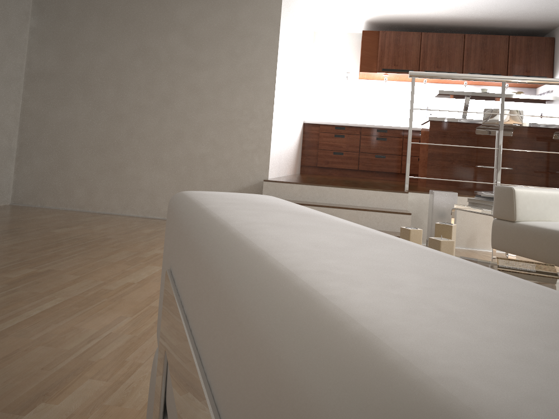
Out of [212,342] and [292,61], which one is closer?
[212,342]

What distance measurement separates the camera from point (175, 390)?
39cm

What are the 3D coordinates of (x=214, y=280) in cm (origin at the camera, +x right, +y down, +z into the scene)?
(-4, 4, 30)

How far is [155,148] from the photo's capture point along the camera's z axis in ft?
14.9

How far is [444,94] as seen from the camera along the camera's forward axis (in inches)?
204

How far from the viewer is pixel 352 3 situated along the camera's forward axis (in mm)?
6224

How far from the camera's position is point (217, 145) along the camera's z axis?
4.45 m

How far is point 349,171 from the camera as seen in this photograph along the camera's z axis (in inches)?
286

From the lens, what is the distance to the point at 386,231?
3800 millimetres

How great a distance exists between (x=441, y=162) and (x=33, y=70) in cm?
437

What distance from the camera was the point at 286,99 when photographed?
16.8ft

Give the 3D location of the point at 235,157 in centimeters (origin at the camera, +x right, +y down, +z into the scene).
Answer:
(-40, -48, 444)

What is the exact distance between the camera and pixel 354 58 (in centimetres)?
770

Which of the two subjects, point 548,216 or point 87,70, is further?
point 87,70

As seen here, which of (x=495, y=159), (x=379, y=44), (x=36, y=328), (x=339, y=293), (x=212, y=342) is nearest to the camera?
(x=339, y=293)

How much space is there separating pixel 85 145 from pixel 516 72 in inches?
230

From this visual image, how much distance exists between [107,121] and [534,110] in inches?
247

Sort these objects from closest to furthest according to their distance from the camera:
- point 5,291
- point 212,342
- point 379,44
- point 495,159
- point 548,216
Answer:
point 212,342
point 5,291
point 548,216
point 495,159
point 379,44

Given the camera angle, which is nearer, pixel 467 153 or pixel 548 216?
pixel 548 216

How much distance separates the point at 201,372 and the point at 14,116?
5094 mm

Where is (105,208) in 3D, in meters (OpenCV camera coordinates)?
(-1.63, -0.01, 4.65)

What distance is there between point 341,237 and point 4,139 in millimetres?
5005

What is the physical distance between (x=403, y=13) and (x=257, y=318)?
7.05 m
